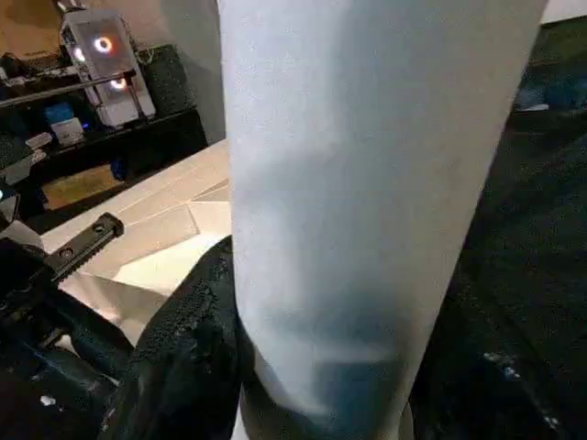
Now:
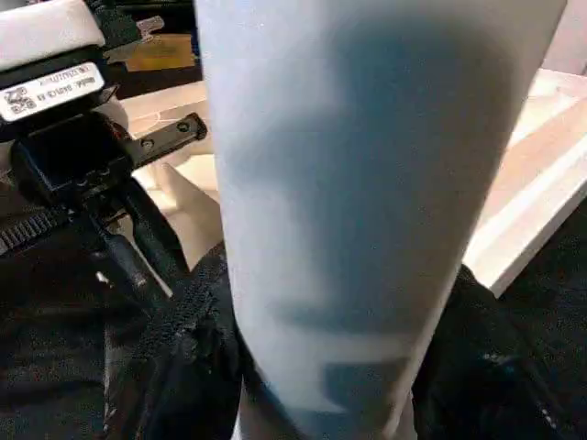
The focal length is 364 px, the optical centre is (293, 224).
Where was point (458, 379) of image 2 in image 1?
on the gripper
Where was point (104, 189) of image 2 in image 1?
[29, 309]
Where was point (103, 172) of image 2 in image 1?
[24, 289]
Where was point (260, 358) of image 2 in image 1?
moved
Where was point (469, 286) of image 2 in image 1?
on the gripper
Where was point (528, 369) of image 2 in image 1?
on the gripper
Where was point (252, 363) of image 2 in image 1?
on the gripper
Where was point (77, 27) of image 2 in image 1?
out of view
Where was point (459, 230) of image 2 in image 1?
on the gripper
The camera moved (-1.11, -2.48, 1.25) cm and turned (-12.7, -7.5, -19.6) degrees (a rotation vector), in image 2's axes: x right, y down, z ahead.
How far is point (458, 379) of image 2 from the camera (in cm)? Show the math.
In image 1: it moves with the camera, so can't triangulate
Depth by eye ~ 6.6 cm
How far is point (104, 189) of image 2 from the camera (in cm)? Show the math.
In image 1: (29, 309)
Lens distortion: small
Corrected for the turn = (29, 309) rotated by (12.7, 7.5, 19.6) degrees = (96, 147)
Disparity in y = 147 - 189 = -42 px
Pixels from centre = 147 - 224 = -77 px
Depth = (focal length * move down - pixels from centre * move ahead) / disparity = (364 * (-2.48) - (-77) * 1.25) / (-42) = (-902.72 - (-96.25)) / (-42) = -806.47 / (-42) = 19.2 cm
